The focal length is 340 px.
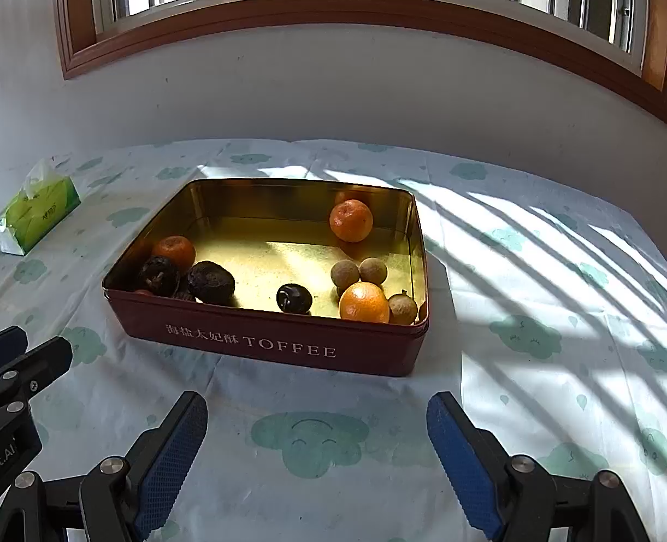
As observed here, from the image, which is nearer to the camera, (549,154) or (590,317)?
(590,317)

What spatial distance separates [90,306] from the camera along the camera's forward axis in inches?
10.14

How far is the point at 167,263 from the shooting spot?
0.251m

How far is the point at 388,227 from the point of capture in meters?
0.347

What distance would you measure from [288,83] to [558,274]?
59.0cm

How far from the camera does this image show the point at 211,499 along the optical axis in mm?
148

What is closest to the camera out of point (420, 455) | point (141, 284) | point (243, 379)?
point (420, 455)

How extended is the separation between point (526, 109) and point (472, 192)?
30.8 cm

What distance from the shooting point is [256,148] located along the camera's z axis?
1.741 ft

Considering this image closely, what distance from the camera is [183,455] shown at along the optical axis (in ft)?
0.272

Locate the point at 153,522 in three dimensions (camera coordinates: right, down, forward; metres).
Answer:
(-0.043, 0.060, 0.055)

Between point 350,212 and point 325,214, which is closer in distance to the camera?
point 350,212

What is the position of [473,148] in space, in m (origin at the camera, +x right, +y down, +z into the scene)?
(0.288, -0.257, 0.619)

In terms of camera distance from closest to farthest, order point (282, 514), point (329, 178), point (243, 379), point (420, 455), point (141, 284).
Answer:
point (282, 514) → point (420, 455) → point (243, 379) → point (141, 284) → point (329, 178)

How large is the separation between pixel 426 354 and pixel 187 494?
0.186m

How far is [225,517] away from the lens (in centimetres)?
14.1

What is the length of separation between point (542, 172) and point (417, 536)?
0.719 m

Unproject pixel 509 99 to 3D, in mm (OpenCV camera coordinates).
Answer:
(349, -347, 539)

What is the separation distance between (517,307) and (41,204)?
60.5cm

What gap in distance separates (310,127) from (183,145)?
258 mm

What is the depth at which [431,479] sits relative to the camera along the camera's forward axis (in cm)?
16.3

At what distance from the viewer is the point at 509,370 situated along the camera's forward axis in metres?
0.222
